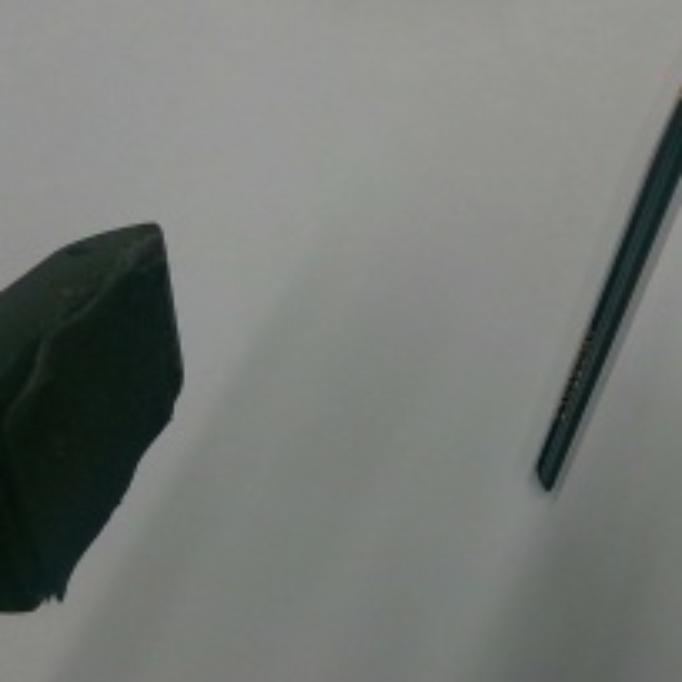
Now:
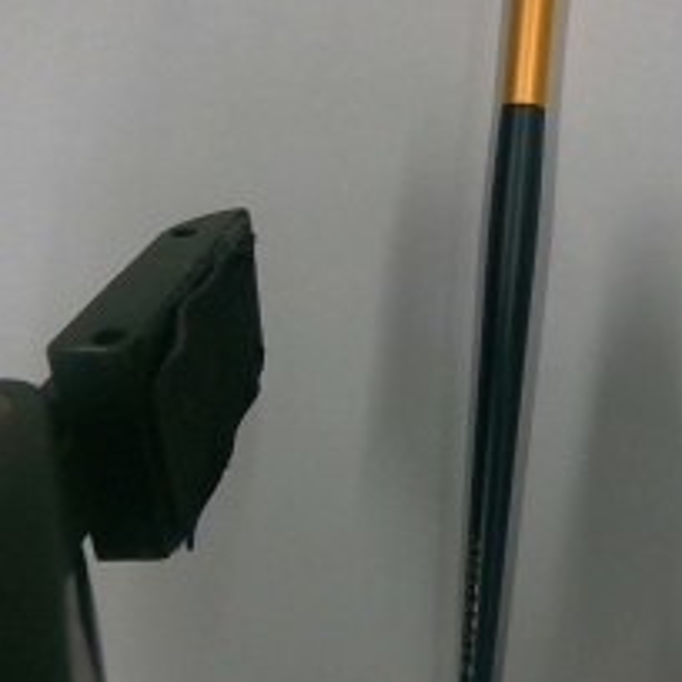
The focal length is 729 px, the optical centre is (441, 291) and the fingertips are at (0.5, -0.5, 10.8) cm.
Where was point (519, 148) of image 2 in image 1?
[676, 143]
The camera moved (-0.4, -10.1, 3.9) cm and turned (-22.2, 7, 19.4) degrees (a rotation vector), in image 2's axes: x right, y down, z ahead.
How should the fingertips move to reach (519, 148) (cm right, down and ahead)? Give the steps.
In image 1: (676, 143)
Lens distortion: small
Without the rotation = (676, 143) rotated by (22.2, -7, -19.4) degrees = (492, -251)
Shift in y = -251 - 148 = -399 px
Pixels from centre = -251 - 291 = -542 px
Depth = (focal length * move down - pixels from centre * move ahead) / shift = (729 * (-10.1) - (-542) * 3.9) / (-399) = (-7362.9 - (-2113.8)) / (-399) = -5249.1 / (-399) = 13.2 cm
Right of the camera = (x - centre x) * depth / focal length = (519 - 441) * 13.2 / 729 = 1.4 cm
Down from the camera = (y - centre y) * depth / focal length = (148 - 291) * 13.2 / 729 = -2.6 cm
Offset = (right, down, depth) - fingertips = (1.4, -2.6, 13.2) - (0.5, -0.5, 10.8) = (0.9, -2.1, 2.4) cm
Between the fingers? no
